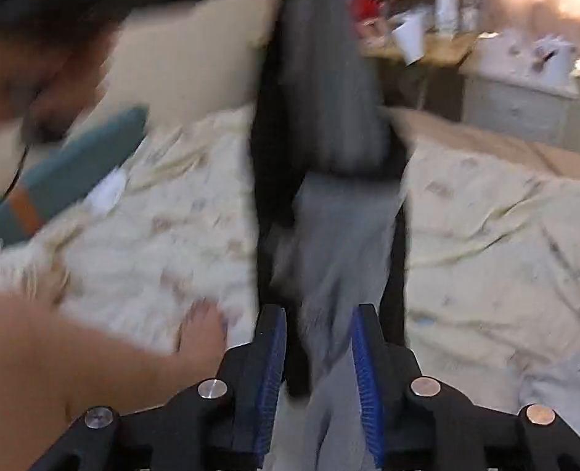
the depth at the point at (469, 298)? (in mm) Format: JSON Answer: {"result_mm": 639}
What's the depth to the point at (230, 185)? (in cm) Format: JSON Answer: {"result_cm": 96.6}
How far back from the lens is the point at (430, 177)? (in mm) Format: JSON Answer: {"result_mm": 902}
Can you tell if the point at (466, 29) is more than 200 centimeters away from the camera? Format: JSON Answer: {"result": false}
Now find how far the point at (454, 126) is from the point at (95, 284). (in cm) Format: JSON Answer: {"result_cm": 114.3}
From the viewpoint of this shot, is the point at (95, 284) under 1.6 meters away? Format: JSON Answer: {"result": true}
